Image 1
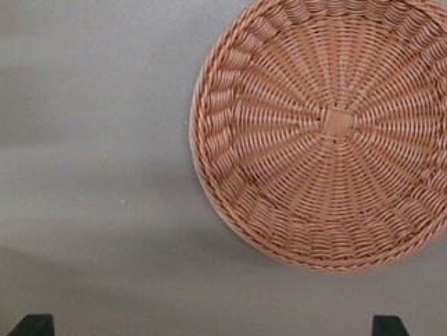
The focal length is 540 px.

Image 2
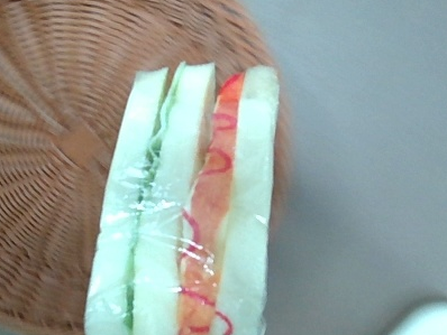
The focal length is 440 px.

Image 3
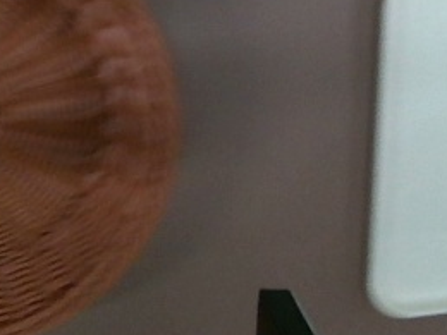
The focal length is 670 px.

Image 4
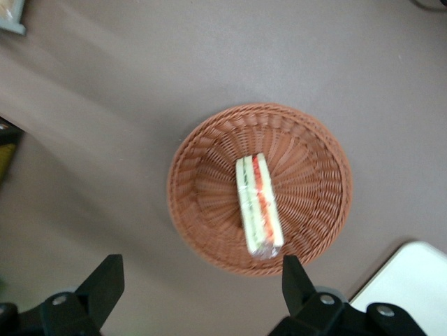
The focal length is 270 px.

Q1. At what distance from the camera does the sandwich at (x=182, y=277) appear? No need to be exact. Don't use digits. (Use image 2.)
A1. one hundred eight millimetres

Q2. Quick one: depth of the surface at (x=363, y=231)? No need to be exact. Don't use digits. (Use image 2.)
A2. three hundred forty-seven millimetres

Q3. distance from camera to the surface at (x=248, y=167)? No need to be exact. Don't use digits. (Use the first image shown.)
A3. five hundred seventy millimetres

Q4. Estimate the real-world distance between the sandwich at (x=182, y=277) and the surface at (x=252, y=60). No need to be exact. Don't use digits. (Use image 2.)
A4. one hundred ninety-one millimetres

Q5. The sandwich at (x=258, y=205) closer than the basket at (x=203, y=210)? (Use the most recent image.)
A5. yes

